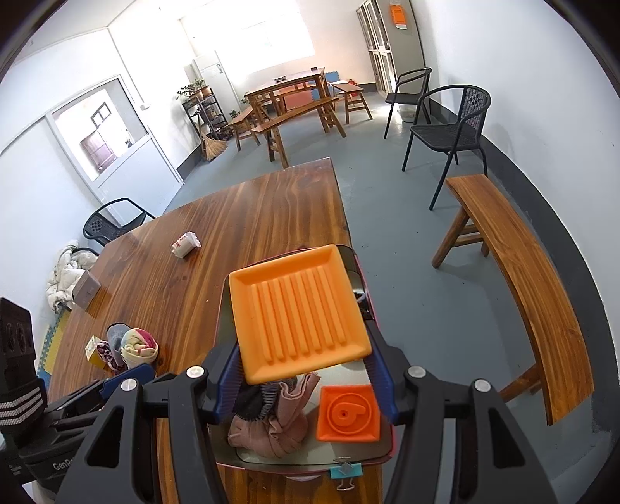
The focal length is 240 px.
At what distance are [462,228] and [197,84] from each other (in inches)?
159.10

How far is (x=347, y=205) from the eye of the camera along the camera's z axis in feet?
5.21

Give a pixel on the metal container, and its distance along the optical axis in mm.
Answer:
[378,452], 172 mm

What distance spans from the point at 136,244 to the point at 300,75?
2.92m

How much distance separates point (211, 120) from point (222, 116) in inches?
11.09

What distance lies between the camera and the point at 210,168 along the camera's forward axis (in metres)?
2.89

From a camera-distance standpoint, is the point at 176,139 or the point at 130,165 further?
the point at 176,139

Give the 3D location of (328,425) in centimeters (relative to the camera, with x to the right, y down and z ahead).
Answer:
(2.0, 13.7, 16.9)

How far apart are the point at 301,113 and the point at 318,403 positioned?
2.48m

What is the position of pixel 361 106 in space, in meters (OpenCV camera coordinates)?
(0.790, -2.180, 2.706)

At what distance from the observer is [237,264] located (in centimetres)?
41.0

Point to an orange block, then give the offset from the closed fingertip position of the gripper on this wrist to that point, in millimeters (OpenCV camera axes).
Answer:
(348, 414), offset (35, 90, 40)

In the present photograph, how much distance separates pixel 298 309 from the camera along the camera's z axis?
0.10 m

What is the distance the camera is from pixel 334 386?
188mm

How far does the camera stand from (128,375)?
5.77 inches

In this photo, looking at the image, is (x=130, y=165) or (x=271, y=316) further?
(x=130, y=165)

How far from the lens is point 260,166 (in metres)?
2.41

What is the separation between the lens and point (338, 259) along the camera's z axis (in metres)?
0.11

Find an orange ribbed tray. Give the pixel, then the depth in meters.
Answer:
(298, 310), 0.100 meters

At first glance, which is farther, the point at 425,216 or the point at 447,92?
the point at 447,92
